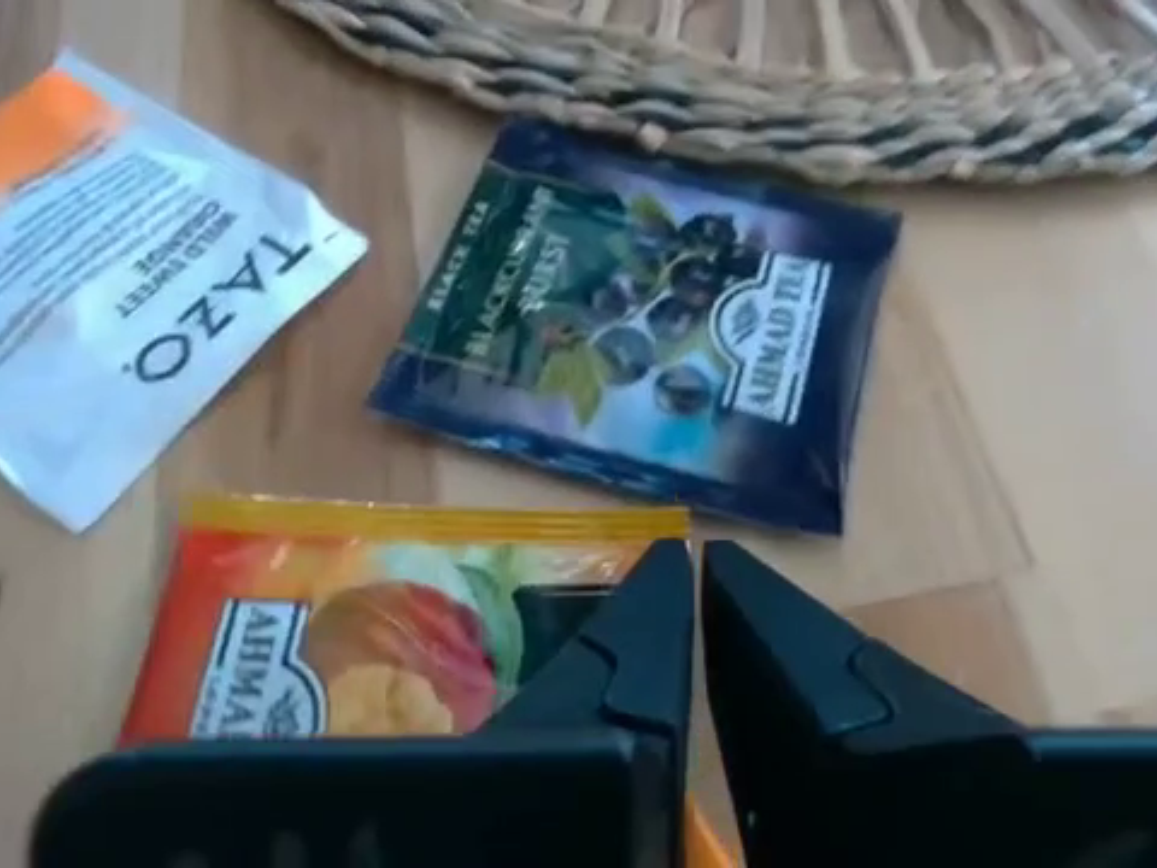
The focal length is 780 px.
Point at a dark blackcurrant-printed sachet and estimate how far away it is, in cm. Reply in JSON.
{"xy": [642, 319], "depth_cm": 13.1}
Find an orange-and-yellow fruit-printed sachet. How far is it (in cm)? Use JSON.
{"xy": [365, 649], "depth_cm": 10.9}
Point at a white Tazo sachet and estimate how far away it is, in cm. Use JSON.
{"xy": [100, 278], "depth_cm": 13.3}
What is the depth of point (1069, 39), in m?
0.159
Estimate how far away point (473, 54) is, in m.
0.153
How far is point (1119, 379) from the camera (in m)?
0.131
